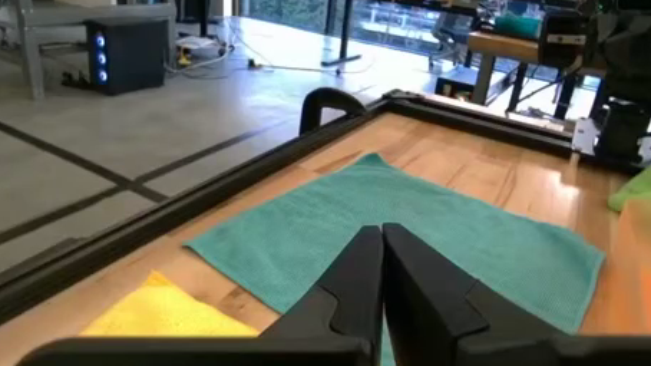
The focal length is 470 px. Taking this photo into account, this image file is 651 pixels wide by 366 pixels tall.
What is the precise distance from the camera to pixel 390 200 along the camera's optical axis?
51.0 cm

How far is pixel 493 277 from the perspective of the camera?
400 millimetres

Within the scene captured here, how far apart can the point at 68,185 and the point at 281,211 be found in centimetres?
210.1

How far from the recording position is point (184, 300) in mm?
339

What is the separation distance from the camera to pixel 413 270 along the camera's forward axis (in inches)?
3.15

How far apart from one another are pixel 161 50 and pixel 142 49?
0.163 metres

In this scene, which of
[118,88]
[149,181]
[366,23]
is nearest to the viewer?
[149,181]

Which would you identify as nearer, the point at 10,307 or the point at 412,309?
the point at 412,309

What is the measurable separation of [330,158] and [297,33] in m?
4.971

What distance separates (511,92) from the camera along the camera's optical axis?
2924mm

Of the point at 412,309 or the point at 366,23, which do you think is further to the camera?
the point at 366,23

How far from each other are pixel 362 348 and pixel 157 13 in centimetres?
417.8

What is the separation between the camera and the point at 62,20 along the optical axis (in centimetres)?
325.2

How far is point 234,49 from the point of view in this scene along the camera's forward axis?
499.4 centimetres

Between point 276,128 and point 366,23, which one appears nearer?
point 276,128

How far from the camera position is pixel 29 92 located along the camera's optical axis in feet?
10.826

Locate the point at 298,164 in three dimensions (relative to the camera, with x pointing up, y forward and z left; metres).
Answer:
(0.024, 0.577, 0.033)

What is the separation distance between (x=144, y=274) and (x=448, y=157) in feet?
1.437

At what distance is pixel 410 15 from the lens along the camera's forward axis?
4.865 metres

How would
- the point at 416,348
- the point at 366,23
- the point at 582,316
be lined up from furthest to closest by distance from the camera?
the point at 366,23 > the point at 582,316 > the point at 416,348

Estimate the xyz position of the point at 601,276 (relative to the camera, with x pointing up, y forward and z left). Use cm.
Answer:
(-8.5, 41.9, -25.2)

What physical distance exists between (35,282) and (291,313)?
0.325 metres

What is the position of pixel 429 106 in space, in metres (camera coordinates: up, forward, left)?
(0.139, 0.836, -0.189)
